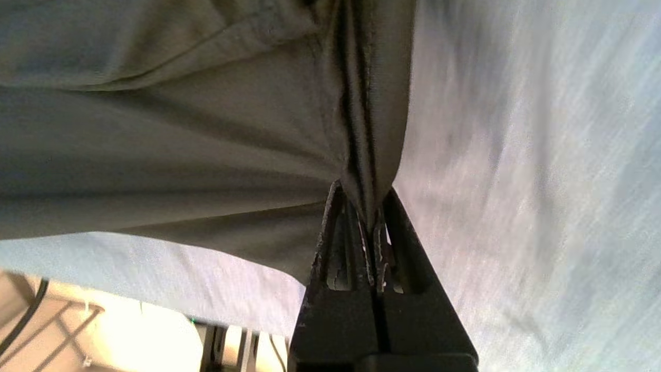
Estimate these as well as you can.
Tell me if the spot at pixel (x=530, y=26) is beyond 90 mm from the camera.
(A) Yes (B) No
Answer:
A
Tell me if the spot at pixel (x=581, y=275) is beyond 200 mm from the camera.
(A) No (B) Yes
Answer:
A
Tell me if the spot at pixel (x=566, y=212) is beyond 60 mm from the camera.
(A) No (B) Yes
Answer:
B
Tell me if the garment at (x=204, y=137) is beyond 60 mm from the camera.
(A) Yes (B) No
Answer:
A
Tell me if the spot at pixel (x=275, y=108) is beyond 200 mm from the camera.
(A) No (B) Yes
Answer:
A
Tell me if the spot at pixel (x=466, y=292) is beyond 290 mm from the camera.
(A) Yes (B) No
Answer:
B
